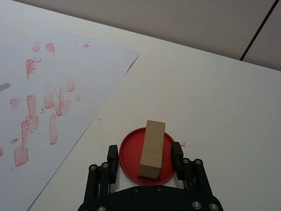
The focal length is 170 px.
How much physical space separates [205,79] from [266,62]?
0.526 ft

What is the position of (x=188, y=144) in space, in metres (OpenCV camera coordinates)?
(0.059, 0.048, 0.214)

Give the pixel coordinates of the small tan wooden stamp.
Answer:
[151, 149]

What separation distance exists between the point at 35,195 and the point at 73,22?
12.96 inches

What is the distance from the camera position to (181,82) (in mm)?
279

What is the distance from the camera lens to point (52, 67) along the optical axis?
10.68 inches

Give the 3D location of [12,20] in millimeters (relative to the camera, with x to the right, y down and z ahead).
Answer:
(-256, -168, 339)

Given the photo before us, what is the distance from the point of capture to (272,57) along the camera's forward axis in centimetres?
33.2

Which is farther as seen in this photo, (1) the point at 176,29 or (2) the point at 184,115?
(1) the point at 176,29

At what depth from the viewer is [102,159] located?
0.19 metres

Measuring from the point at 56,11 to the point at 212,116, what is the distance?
413mm

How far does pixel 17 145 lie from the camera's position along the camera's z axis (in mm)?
192

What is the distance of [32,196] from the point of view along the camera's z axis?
16.4cm

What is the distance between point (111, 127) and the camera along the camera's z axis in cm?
22.0

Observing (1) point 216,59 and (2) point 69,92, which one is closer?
(2) point 69,92

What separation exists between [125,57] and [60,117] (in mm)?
151

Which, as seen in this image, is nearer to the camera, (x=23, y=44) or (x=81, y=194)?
(x=81, y=194)

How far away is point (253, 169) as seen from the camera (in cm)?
20.3
